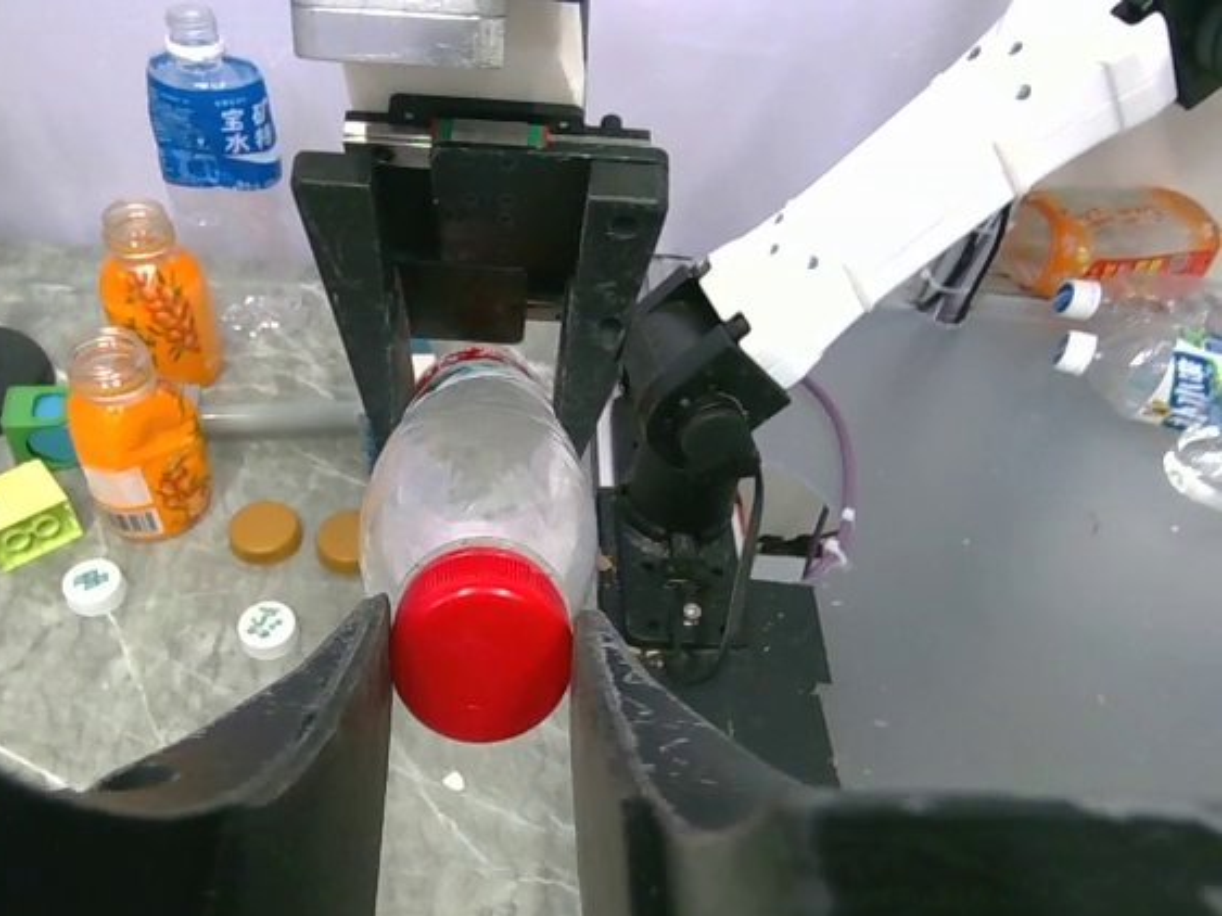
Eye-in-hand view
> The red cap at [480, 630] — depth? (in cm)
14
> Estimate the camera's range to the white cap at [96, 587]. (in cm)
45
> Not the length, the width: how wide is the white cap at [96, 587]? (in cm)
3
